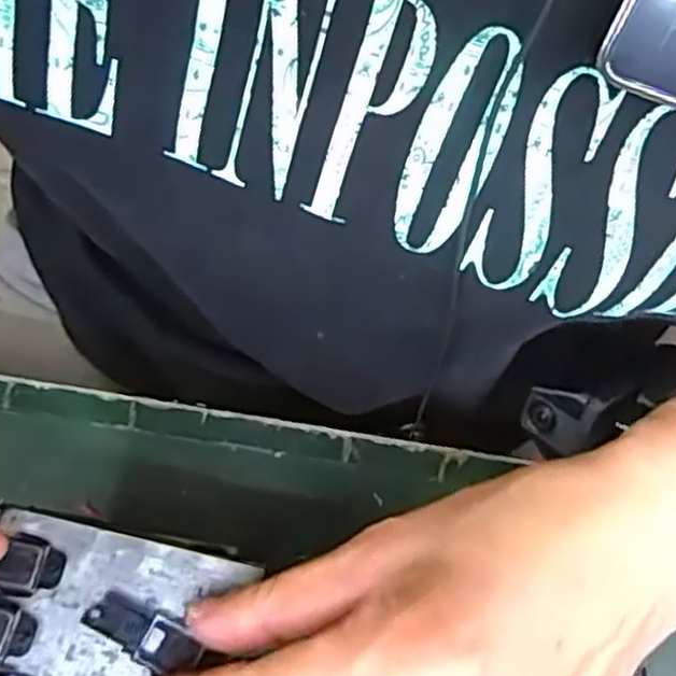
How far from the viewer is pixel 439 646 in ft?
0.569

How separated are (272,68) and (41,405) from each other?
19.3cm

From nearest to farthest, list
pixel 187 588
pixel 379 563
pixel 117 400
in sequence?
pixel 379 563
pixel 187 588
pixel 117 400

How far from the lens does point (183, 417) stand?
1.037 ft

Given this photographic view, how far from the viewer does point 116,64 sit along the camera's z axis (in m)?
0.188

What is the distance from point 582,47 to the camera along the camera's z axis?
0.161m

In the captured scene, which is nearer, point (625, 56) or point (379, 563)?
point (625, 56)

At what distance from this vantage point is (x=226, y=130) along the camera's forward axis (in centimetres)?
19.4

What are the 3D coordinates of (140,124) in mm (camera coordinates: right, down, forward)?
(-49, -54, 198)

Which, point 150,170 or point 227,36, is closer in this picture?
point 227,36

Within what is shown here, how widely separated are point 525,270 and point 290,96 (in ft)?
0.235

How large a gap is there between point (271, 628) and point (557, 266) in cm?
12.0

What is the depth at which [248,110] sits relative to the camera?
0.621ft

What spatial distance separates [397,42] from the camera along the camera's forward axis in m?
0.172

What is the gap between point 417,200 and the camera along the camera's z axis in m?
0.193

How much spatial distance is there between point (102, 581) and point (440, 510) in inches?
4.06

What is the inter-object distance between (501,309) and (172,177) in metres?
0.094

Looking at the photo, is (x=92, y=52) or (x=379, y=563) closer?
(x=92, y=52)

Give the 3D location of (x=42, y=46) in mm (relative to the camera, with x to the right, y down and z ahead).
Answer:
(-69, -69, 187)

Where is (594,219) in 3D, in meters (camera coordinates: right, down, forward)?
(0.060, -0.028, 0.179)

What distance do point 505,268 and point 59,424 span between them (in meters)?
0.201

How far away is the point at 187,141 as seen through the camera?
199mm

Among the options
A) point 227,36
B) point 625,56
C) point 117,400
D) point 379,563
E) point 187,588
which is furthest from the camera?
point 117,400
